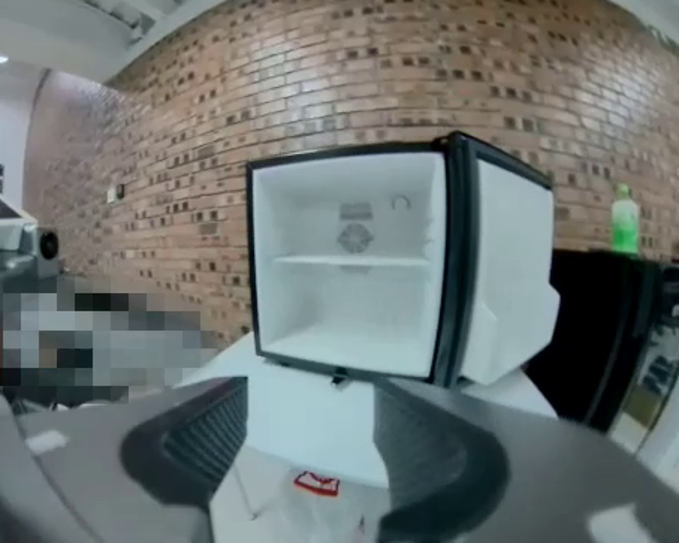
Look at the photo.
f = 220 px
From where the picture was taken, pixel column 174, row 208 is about 96.3 centimetres away.
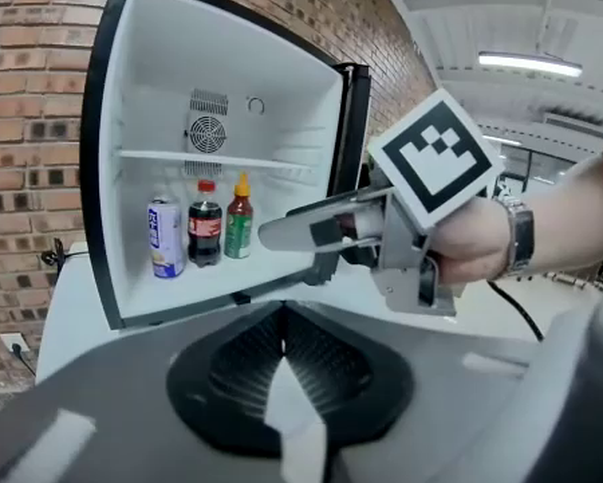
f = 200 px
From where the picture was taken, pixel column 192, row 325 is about 7.8 centimetres away.
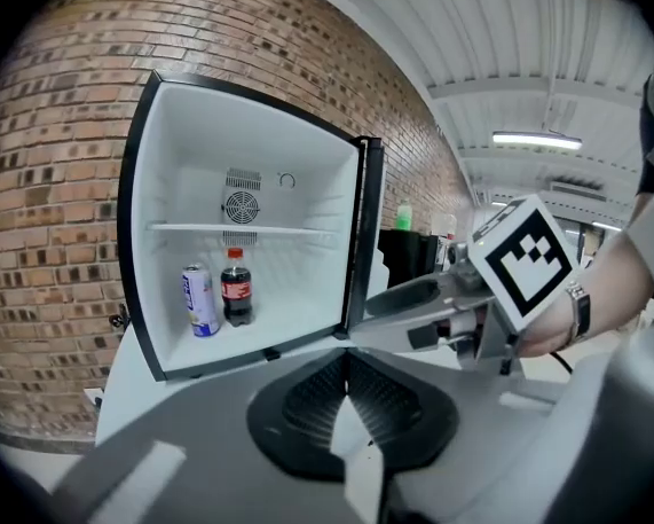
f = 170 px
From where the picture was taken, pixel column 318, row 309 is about 46.8 centimetres away.
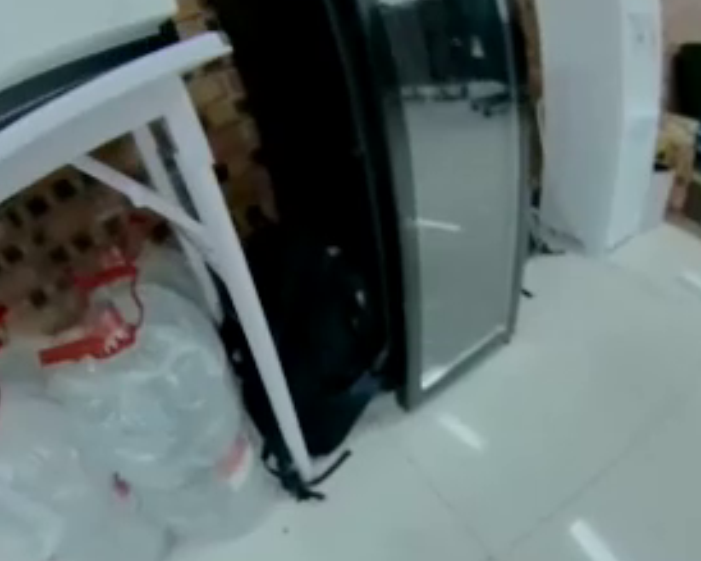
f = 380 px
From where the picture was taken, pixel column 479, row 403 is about 87.4 centimetres away.
